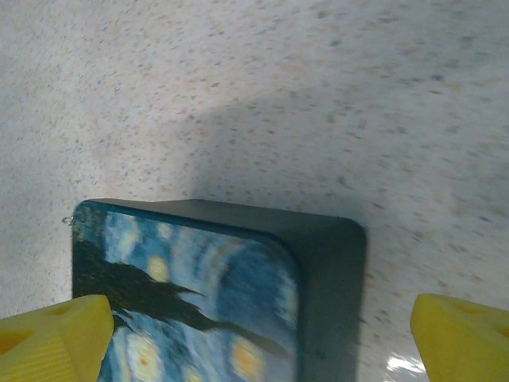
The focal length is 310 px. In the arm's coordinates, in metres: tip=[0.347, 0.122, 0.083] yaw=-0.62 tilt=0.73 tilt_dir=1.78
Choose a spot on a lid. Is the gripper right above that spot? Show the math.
Lid: pixel (199, 294)
Going straight down, the gripper lands at: (260, 309)
Error right in the picture ≈ -0.025 m
Error up in the picture ≈ 0.001 m
Picture right, in the arm's axes = (cos(yaw), sin(yaw)) = (cos(-0.62), sin(-0.62)) = (0.814, -0.581)
Picture up, in the arm's axes = (-sin(yaw), cos(yaw)) = (0.581, 0.814)
Move = error right × picture right + error up × picture up = -0.025 × (0.814, -0.581) + 0.001 × (0.581, 0.814) = (-0.020, 0.015) m
Target = tip + move = (0.347, 0.122) + (-0.020, 0.015) = (0.327, 0.137) m
Distance to move = √((-0.020)² + 0.015²) = 0.025 m
Lined up (within 0.02 m)? 0.025 ≥ 0.02, so no
